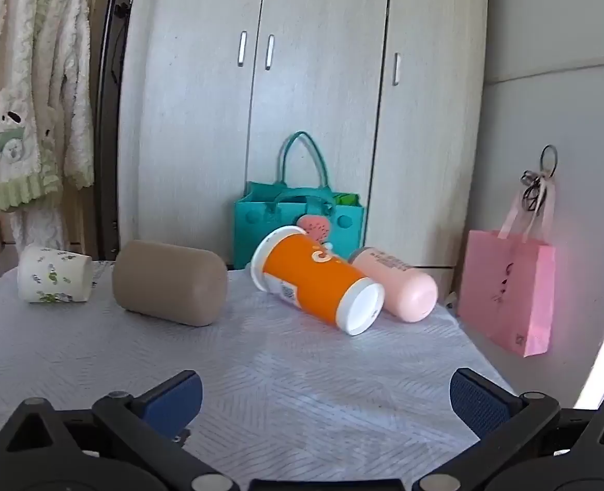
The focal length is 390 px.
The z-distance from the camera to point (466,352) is 36 cm.
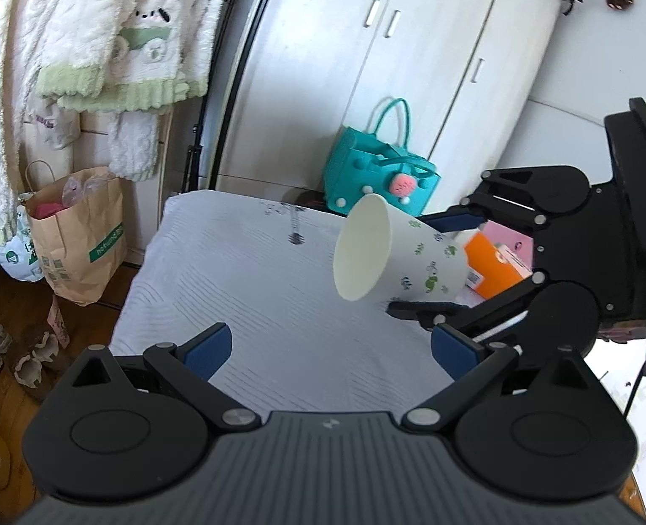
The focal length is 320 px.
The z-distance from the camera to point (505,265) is 39 cm.
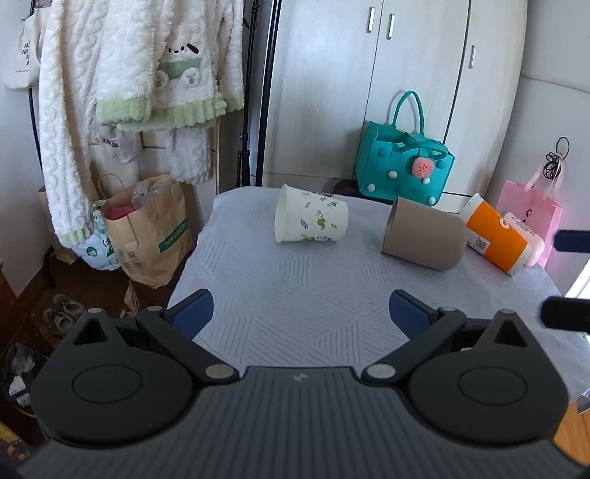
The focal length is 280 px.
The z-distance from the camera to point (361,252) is 34 cm.
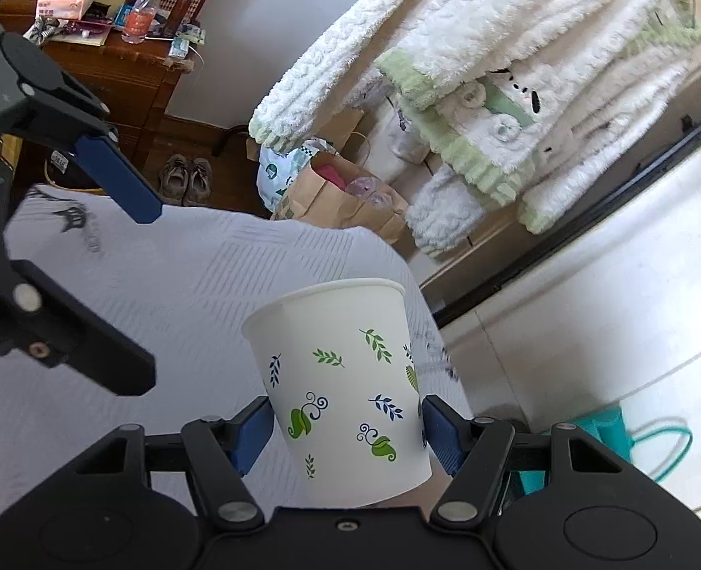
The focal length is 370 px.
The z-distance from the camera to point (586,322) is 67 cm.
